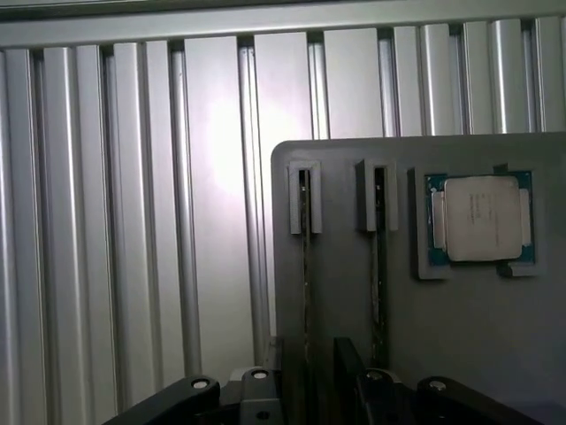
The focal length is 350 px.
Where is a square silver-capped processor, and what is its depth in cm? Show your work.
Location: (481, 220)
Edge pixels: (483, 176), (483, 261)
Apparent size = 261 - 176 = 85 px
Real size: about 4.2 cm
Distance from the camera = focal length * real size / apparent size = 350 * 4.2 / 85 = 17.3 cm
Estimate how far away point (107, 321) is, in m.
0.194
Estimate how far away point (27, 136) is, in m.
0.196
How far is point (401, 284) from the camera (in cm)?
18.6
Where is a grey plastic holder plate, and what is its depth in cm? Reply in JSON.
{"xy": [478, 353], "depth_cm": 18.5}
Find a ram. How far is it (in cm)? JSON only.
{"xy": [306, 266], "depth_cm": 17.9}
